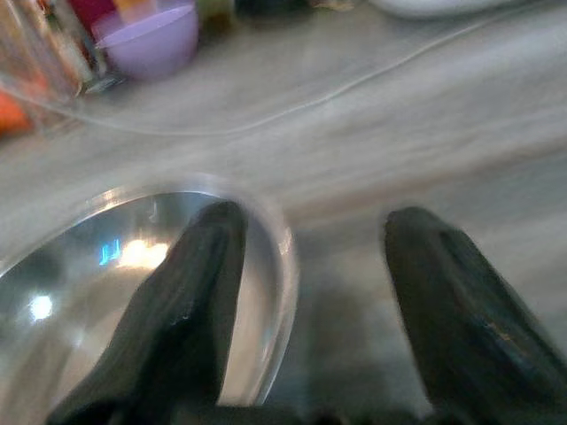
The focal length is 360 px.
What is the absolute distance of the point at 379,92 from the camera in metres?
0.255

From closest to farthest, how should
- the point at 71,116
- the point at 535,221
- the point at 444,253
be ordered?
the point at 444,253 → the point at 535,221 → the point at 71,116

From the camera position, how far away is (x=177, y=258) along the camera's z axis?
2.79 inches

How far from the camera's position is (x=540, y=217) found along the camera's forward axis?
13.8 cm

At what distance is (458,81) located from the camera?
0.772 ft

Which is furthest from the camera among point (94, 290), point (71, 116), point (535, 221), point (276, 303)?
point (71, 116)

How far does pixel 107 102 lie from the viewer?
42.6 cm

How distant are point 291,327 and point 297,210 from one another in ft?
0.278

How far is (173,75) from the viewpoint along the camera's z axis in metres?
0.436

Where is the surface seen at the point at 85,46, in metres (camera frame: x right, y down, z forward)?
(-0.269, -0.217, 0.484)

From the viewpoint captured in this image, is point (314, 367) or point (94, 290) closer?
point (314, 367)

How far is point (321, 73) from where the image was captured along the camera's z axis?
309mm

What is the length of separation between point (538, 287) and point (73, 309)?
7.70 inches

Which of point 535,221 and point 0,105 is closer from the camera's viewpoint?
point 535,221

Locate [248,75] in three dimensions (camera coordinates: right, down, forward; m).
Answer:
(-0.037, -0.132, 0.362)

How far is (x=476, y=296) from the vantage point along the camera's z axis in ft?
0.207

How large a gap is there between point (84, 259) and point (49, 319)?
31 millimetres

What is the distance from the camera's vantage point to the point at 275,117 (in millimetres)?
272

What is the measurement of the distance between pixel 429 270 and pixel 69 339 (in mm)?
165

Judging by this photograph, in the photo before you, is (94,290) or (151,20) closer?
(94,290)

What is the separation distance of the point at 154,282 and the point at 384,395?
0.078 meters

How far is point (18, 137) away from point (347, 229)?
1.421 ft

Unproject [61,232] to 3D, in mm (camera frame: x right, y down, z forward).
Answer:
(-111, 13, 178)
